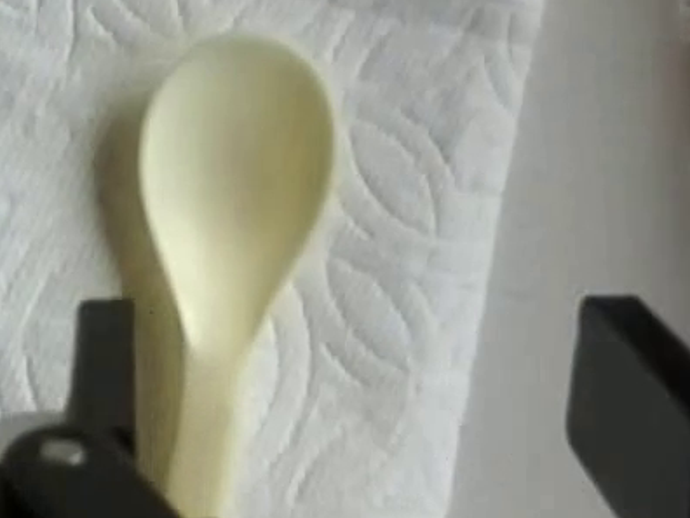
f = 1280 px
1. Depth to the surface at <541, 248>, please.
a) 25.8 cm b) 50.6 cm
a) 25.8 cm
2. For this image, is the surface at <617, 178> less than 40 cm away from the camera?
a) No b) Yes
b) Yes
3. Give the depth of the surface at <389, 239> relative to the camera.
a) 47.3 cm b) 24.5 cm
b) 24.5 cm
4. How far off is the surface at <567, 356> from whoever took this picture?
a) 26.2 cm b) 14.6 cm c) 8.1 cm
a) 26.2 cm
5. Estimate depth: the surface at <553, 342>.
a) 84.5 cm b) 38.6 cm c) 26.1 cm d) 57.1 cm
c) 26.1 cm
